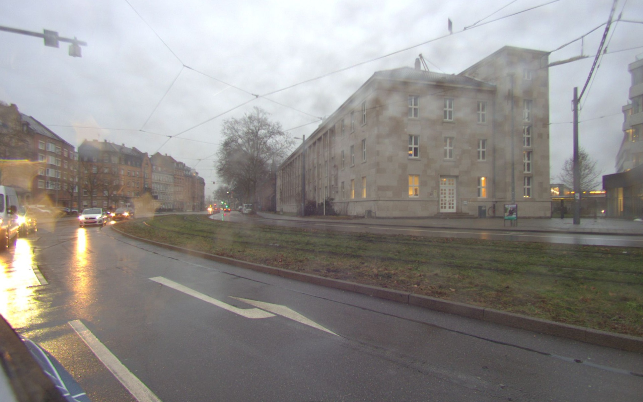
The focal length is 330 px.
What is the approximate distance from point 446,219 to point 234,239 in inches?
810

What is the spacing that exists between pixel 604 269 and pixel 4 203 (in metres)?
18.9

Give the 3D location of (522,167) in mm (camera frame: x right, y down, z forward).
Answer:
(18996, -2930, 30863)

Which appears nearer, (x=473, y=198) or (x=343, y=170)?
(x=473, y=198)

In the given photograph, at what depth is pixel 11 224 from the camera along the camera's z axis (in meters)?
13.6

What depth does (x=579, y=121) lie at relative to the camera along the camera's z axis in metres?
22.0

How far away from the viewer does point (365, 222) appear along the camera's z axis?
2558 cm

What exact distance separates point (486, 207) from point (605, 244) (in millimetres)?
20143

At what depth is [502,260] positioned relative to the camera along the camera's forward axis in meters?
8.37

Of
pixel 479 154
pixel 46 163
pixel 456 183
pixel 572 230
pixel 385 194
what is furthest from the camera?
pixel 46 163

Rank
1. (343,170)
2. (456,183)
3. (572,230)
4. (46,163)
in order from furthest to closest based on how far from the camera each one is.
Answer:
(46,163) → (343,170) → (456,183) → (572,230)

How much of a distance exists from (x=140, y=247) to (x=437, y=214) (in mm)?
24952

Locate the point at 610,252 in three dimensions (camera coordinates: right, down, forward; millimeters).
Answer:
(8664, 1495, 9843)

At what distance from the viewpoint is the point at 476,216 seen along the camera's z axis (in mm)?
31317

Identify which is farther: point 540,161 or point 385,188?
point 540,161

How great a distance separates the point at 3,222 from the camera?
1229cm

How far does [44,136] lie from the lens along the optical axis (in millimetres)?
71047

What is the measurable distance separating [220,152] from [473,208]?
4293 cm

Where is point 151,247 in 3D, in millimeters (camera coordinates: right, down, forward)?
(-5940, 1668, 12042)

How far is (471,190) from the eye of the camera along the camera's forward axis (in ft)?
103

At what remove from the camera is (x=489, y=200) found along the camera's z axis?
3158 cm

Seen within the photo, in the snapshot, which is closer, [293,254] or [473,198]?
[293,254]

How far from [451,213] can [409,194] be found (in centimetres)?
396
